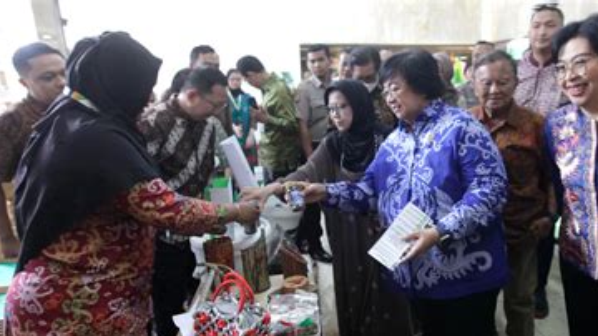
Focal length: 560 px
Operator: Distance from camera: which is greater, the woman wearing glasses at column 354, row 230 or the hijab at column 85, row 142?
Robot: The woman wearing glasses sits farther back.
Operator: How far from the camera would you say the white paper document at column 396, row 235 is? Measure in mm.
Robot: Around 1936 mm.
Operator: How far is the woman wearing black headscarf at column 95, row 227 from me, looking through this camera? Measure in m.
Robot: I'd say 1.648 m.
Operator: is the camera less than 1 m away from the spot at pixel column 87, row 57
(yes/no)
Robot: No
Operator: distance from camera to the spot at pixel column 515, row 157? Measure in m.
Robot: The spot at pixel column 515, row 157 sits about 2.596 m away.
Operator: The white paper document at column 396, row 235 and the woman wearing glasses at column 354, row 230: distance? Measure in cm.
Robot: It's about 113.4 cm.
